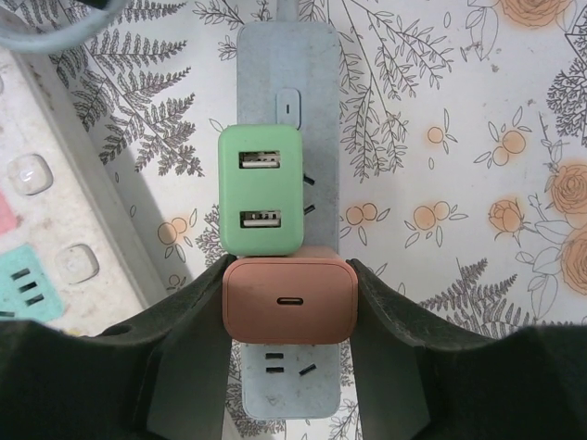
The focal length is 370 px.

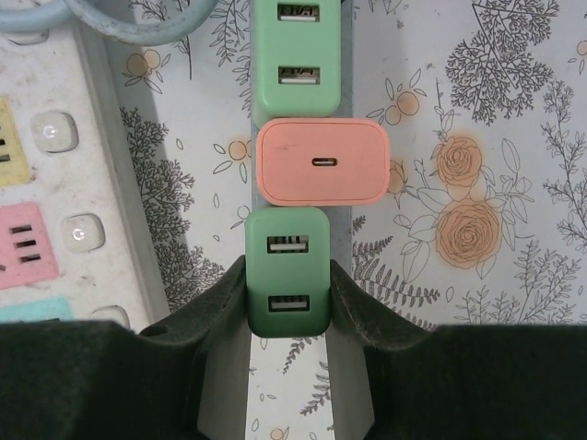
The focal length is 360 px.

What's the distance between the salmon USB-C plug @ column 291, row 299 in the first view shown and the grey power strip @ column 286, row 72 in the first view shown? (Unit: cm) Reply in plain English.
The straight-line distance between the salmon USB-C plug @ column 291, row 299 in the first view shown and the grey power strip @ column 286, row 72 in the first view shown is 9.5cm.
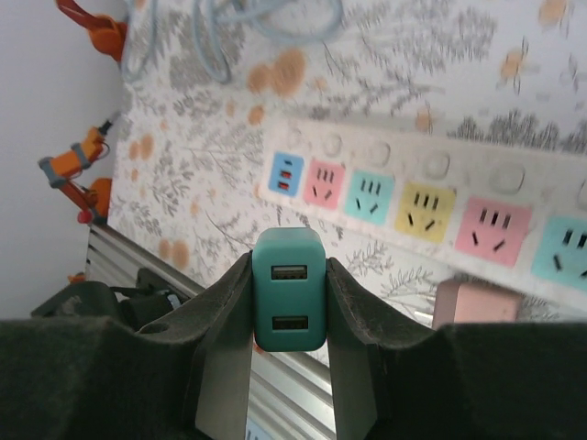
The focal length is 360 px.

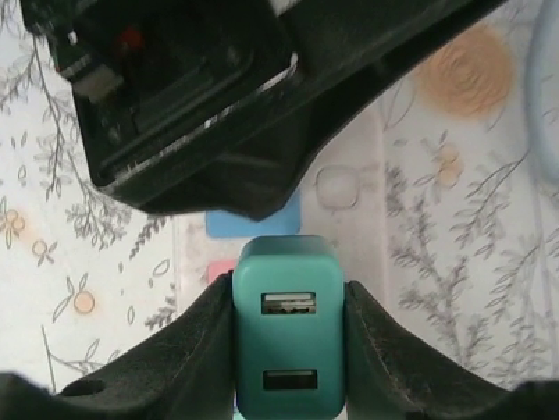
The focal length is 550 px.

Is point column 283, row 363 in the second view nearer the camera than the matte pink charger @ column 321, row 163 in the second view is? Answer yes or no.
no
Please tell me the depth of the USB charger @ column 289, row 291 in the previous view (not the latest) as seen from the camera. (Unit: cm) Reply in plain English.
The distance between the lens and the USB charger @ column 289, row 291 in the previous view (not the latest) is 12.4cm.
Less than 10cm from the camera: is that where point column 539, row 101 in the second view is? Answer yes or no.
no
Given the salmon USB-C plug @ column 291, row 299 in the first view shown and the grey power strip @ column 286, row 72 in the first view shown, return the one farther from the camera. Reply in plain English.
Comparing the salmon USB-C plug @ column 291, row 299 in the first view shown with the grey power strip @ column 286, row 72 in the first view shown, the object at greater depth is the grey power strip.
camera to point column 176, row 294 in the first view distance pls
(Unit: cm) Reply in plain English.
Point column 176, row 294 in the first view is at a depth of 10.2cm.
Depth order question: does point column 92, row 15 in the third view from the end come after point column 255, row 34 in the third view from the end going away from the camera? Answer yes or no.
yes
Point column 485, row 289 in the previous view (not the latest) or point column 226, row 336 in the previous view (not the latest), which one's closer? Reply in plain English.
In the depth comparison of point column 226, row 336 in the previous view (not the latest) and point column 485, row 289 in the previous view (not the latest), the closer one is point column 226, row 336 in the previous view (not the latest).
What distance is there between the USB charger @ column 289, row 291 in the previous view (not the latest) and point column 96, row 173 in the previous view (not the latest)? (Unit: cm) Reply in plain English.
distance from the USB charger @ column 289, row 291 in the previous view (not the latest) to point column 96, row 173 in the previous view (not the latest) is roughly 65.7cm
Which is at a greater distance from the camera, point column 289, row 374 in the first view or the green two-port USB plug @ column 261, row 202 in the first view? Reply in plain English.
Between point column 289, row 374 in the first view and the green two-port USB plug @ column 261, row 202 in the first view, the greater distance from the camera belongs to point column 289, row 374 in the first view.
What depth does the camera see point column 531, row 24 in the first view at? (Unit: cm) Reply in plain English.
Point column 531, row 24 in the first view appears at a camera distance of 18.3cm.
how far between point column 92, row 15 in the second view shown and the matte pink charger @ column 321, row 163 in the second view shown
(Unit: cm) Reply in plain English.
Going straight from point column 92, row 15 in the second view shown to the matte pink charger @ column 321, row 163 in the second view shown covers 10.1cm.
